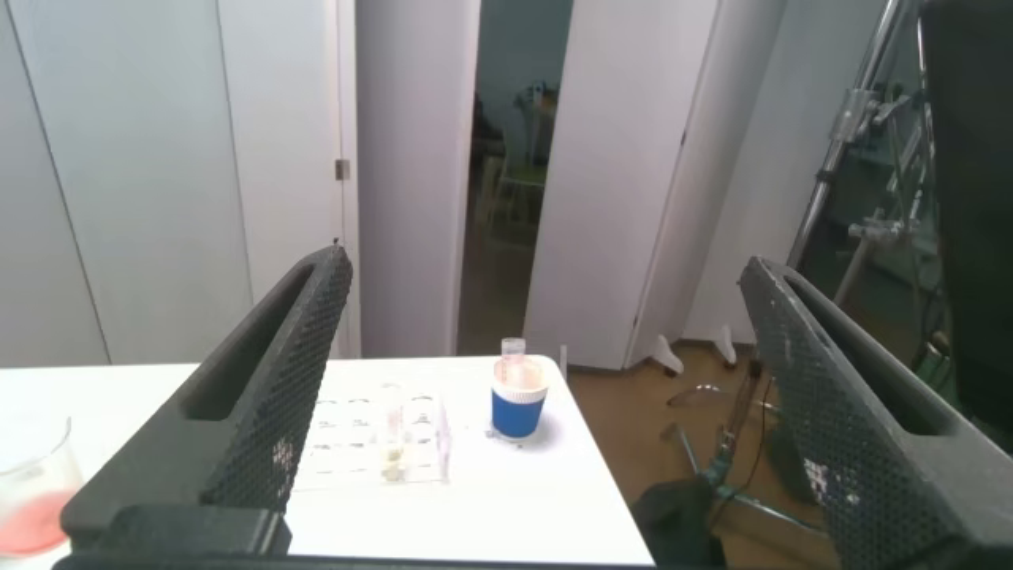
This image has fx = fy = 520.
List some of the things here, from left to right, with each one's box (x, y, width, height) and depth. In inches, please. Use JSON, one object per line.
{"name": "glass with pink liquid", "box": [0, 418, 82, 139], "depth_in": 17.3}
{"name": "blue and white cup", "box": [492, 356, 56, 83], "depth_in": 24.5}
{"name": "clear plastic bottle", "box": [500, 337, 25, 51], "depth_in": 27.1}
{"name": "black monitor", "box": [741, 258, 272, 310], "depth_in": 2.8}
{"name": "metal tripod stand", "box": [788, 0, 119, 268], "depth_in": 34.9}

